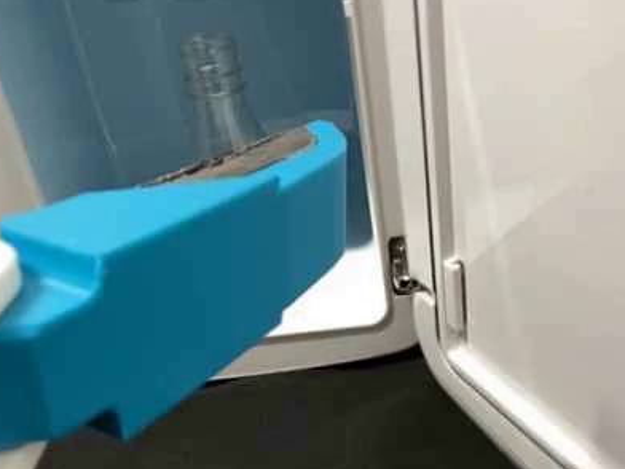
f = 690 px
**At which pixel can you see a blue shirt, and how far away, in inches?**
Not in frame

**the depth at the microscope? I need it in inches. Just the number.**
Not in this picture

